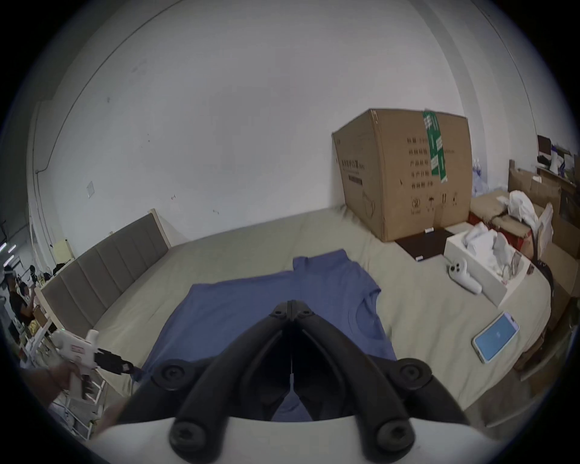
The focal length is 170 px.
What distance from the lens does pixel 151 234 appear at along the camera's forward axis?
1091 millimetres

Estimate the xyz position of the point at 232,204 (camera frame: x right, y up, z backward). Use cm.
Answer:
(-40.7, 19.5, -117.0)

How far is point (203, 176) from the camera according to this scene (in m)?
1.087

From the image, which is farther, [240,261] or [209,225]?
[209,225]

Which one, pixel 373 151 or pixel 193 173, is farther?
pixel 193 173

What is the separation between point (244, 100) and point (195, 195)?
76.7cm

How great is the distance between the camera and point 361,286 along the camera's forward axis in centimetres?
43.1

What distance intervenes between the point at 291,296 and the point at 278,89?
1169 mm

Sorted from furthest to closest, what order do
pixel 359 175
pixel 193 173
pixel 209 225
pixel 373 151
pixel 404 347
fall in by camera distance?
pixel 209 225 > pixel 193 173 > pixel 359 175 > pixel 373 151 > pixel 404 347

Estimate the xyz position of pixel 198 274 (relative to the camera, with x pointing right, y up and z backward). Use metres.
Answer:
(-0.428, -0.197, -0.720)

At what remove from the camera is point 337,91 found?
0.844 meters

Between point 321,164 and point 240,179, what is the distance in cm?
55.6

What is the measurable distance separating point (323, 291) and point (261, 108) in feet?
3.601

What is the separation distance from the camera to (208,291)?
0.580m

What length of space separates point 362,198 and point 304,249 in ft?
1.203

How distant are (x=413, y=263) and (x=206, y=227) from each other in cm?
131.7

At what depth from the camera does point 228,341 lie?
1.172 feet

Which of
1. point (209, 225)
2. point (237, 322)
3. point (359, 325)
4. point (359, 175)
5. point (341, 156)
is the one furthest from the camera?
point (209, 225)

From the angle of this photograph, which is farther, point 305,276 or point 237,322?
point 305,276

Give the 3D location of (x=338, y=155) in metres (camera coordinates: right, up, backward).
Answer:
(0.311, 0.490, -1.003)

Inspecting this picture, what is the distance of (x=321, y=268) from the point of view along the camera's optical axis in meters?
0.552

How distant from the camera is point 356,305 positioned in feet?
1.246

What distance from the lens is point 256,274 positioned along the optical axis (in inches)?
24.43
